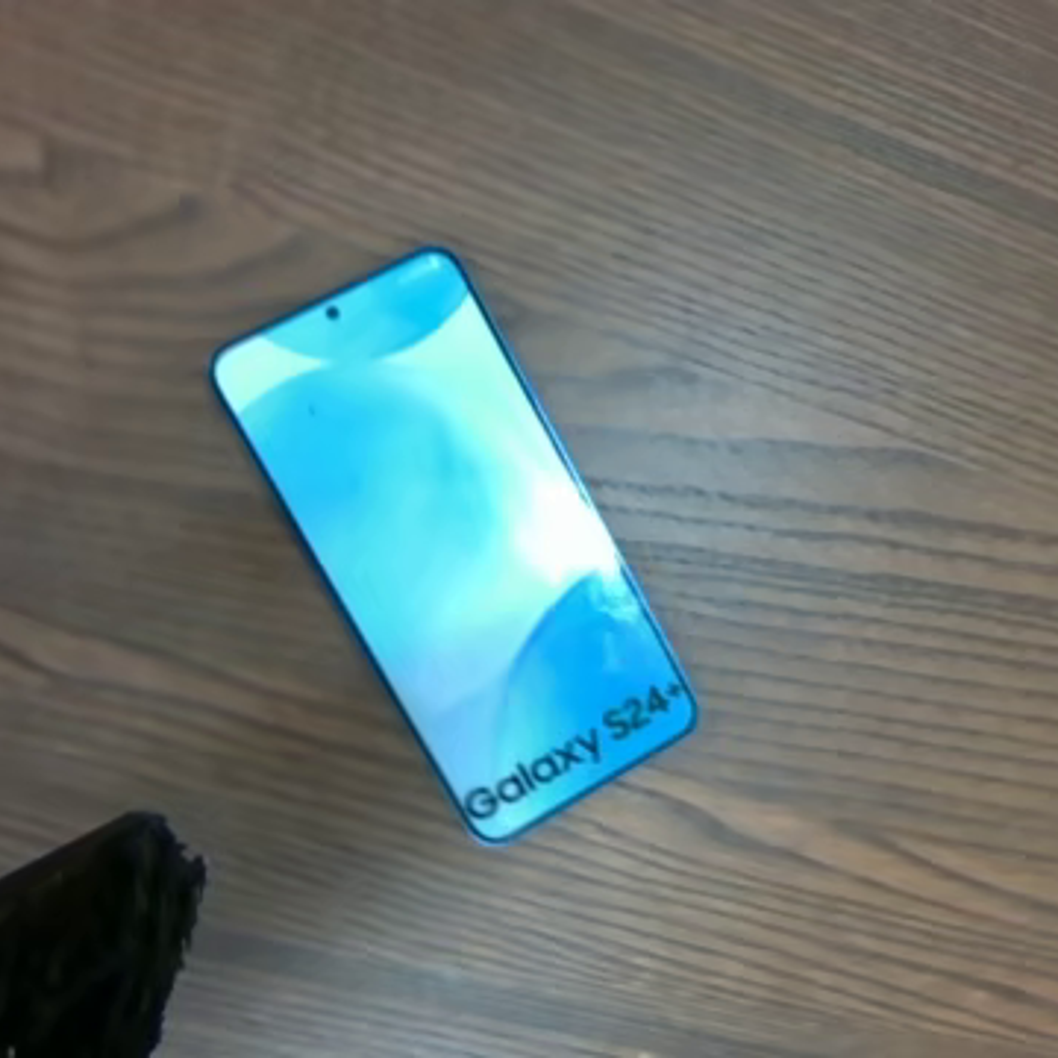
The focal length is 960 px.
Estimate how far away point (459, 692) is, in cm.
27.3
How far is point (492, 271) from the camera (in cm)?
28.2
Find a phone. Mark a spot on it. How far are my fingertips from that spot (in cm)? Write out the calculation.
Where the fingertips would meet: at (643, 868), depth: about 9.5 cm
Phone: at (377, 395), depth: about 26.7 cm
Ahead = object depth - fingertip depth = 26.7 - 9.5 = 17.2 cm
Right of the fingertips: about -7.6 cm
Down from the fingertips: about -7.2 cm
Distance = sqrt(ahead^2 + right^2 + down^2) = sqrt(17.2^2 + (-7.6)^2 + (-7.2)^2) = 20.1 cm
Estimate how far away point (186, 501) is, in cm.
26.6
